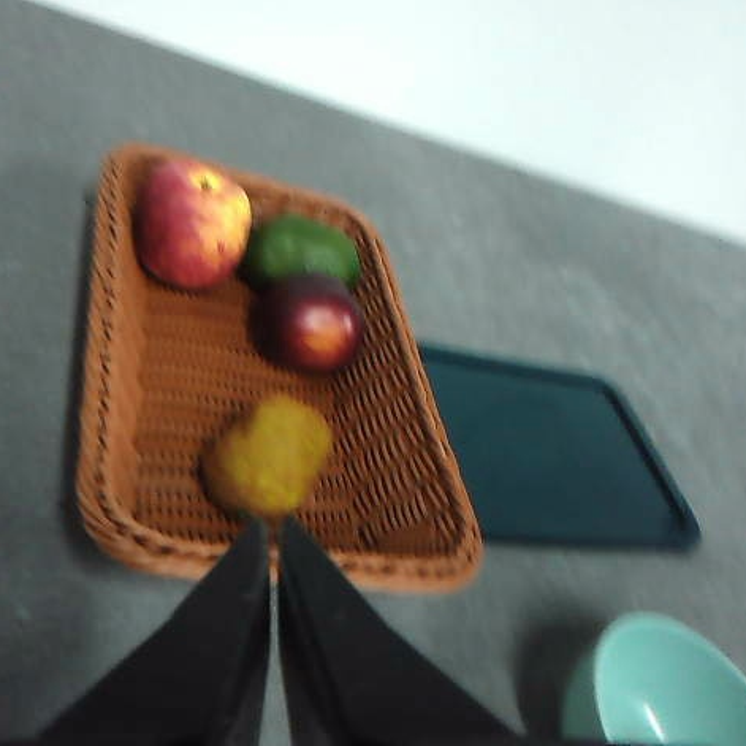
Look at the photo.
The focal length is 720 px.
A gripper closing on the ochre-brown fruit at pixel (266, 455) needs an opening of about 6.6 centimetres.
The camera's distance to the red-yellow apple at pixel (192, 222) comes out to 41.4 centimetres.
The distance from the camera to the dark red fruit at pixel (311, 322) is 41.6 centimetres.
The 3D distance between the dark red fruit at pixel (311, 322) and the green fruit at pixel (298, 249) comes to 6.3 centimetres.
A straight line from the red-yellow apple at pixel (192, 222) to the ochre-brown fruit at pixel (266, 455) would be 15.2 centimetres long.
